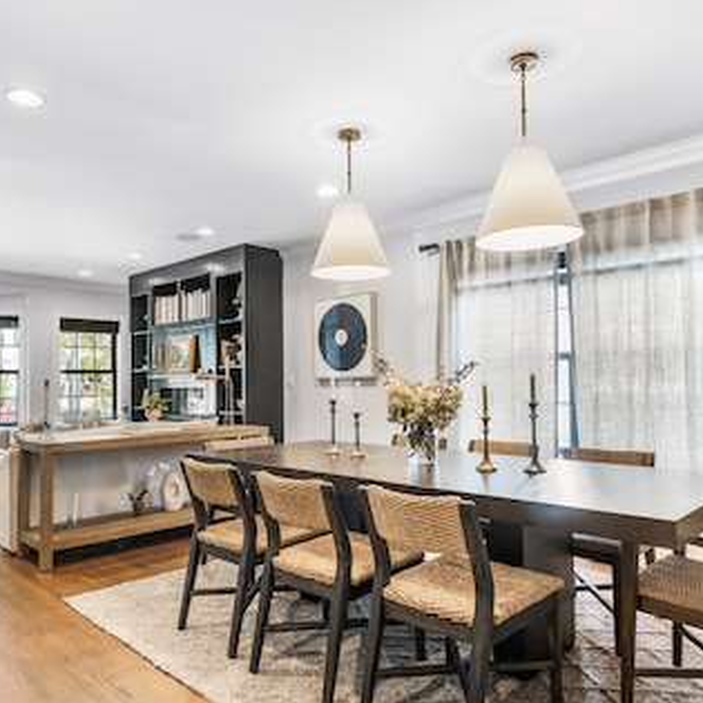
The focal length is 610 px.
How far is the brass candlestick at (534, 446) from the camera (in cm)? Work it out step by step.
Edges: (529, 401), (537, 474)
Real size ≈ 30.8 cm
Apparent size = √((537 − 529)² + (474 − 401)²) = 73 px
Distance from the camera = focal length × real size ÷ apparent size = 610 × 30.8 ÷ 73 = 257.4 cm
